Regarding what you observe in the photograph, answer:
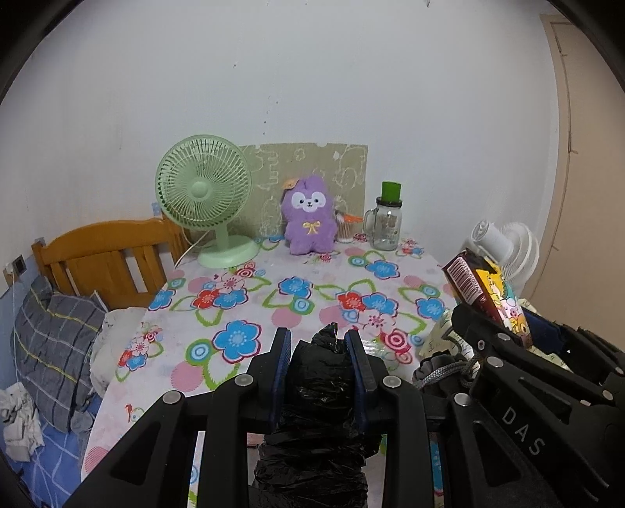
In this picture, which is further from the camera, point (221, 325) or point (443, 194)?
point (443, 194)

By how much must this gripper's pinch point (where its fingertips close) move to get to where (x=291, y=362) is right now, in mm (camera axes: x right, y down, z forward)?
(-10, 4, -30)

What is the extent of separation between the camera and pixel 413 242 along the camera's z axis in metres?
0.70

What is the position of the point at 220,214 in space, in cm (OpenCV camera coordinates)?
(-20.4, -12.7, 48.0)

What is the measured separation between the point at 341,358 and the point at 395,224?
584mm

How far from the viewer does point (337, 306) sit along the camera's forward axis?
444 mm

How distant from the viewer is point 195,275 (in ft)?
1.76

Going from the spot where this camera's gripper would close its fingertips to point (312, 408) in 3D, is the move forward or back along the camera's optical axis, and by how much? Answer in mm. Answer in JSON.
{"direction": "back", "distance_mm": 45}

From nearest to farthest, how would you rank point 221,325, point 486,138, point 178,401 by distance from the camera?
1. point 178,401
2. point 221,325
3. point 486,138

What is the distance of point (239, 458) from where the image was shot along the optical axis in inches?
1.71

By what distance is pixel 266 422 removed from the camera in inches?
2.40

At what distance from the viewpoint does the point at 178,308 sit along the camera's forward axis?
428mm

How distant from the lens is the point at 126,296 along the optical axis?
0.73 meters

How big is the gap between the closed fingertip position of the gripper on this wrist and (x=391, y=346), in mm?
269

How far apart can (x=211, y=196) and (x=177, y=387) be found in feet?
1.18

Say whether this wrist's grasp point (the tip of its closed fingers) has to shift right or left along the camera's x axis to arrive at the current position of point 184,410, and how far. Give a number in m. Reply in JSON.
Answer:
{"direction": "left", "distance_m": 0.041}

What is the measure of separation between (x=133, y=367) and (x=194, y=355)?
12.0 centimetres

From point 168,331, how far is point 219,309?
110 millimetres

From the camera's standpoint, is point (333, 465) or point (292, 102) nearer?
point (333, 465)

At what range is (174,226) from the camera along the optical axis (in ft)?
2.05

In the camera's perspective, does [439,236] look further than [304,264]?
Yes

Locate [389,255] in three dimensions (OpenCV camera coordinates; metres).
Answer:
(0.199, -0.048, 0.625)

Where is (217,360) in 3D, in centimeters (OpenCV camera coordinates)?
(-14.8, 13.3, 32.9)

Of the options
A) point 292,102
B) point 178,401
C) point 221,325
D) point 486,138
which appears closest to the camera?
point 178,401

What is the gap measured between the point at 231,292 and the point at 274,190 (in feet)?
1.13

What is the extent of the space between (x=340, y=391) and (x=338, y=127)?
68.8 centimetres

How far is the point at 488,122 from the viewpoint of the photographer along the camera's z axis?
0.58m
